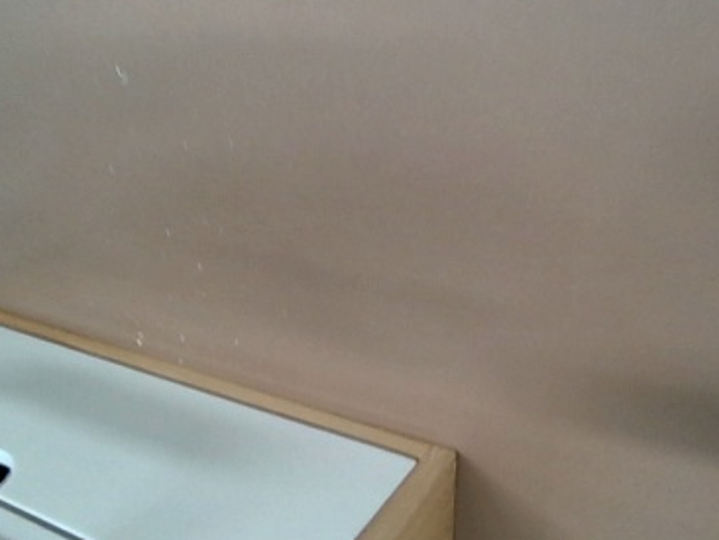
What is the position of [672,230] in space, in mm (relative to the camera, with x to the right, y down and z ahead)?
(100, -13, 239)

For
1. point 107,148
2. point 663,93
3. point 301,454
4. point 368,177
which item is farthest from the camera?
point 107,148

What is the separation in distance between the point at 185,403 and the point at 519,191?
18.5 cm

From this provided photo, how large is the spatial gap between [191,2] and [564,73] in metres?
0.15

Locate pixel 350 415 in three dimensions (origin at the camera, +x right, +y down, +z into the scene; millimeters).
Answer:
(-4, 65, 339)

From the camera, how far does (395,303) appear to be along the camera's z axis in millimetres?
304

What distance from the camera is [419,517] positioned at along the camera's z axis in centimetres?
28.7

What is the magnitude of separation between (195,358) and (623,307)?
21.2 centimetres

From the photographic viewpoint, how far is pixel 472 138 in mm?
263

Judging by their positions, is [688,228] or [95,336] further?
[95,336]

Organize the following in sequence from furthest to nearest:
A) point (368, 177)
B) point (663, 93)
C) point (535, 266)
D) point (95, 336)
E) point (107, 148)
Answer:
point (95, 336), point (107, 148), point (368, 177), point (535, 266), point (663, 93)

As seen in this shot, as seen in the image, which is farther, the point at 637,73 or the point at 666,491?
the point at 666,491

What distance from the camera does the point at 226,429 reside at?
13.00 inches

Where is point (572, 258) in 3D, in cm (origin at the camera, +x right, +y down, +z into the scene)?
(7.4, -0.4, 26.0)

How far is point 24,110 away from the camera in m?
0.38

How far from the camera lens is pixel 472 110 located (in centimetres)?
26.0

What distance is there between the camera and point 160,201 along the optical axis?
1.152ft

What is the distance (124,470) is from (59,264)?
0.15 metres

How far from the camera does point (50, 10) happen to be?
343mm

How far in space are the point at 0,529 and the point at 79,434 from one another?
0.200ft

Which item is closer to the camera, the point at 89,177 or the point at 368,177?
the point at 368,177

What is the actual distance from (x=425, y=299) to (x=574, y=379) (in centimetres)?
6.4

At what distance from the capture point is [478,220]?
273 mm
